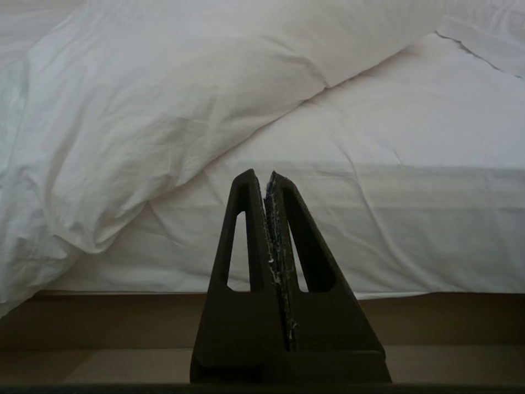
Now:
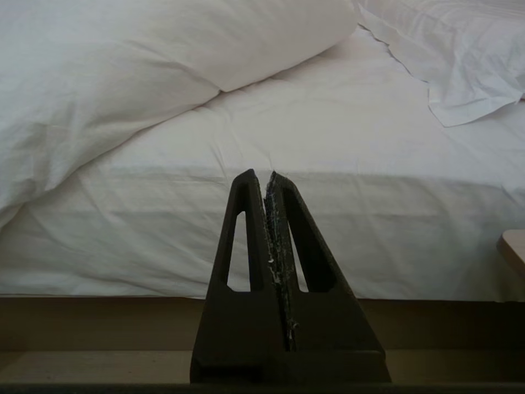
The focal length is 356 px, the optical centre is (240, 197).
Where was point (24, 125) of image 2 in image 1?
[168, 119]
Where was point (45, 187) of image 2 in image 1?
[176, 182]
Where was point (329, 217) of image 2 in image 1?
[453, 211]
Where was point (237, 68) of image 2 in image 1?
[346, 64]
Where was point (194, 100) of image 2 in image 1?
[307, 95]
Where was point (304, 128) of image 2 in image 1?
[420, 123]
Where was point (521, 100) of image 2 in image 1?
out of view
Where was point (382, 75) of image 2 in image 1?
[471, 71]
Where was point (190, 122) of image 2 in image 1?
[306, 117]
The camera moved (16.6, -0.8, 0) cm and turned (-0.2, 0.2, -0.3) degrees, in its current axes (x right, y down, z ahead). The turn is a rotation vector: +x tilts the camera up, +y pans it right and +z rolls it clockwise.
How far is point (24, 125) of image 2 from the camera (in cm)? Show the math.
Same point in image 1: (168, 119)
Lens distortion: small
Without the rotation = (168, 119) rotated by (0.2, -0.2, 0.3) degrees = (167, 117)
Parallax in x = 167 - 24 = 143 px
Pixels from centre = 167 - 240 = -73 px
Depth = (focal length · move right - pixels from centre · move ahead) / parallax = (356 · 16.6 - (-73) · 0) / 143 = (5909.6 - 0) / 143 = 5909.6 / 143 = 41.3 cm
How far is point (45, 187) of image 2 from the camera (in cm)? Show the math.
Same point in image 1: (176, 182)
Lens distortion: small
Without the rotation = (176, 182) rotated by (0.2, -0.2, 0.3) degrees = (175, 180)
Parallax in x = 175 - 45 = 130 px
Pixels from centre = 175 - 240 = -65 px
Depth = (focal length · move right - pixels from centre · move ahead) / parallax = (356 · 16.6 - (-65) · 0) / 130 = (5909.6 - 0) / 130 = 5909.6 / 130 = 45.5 cm
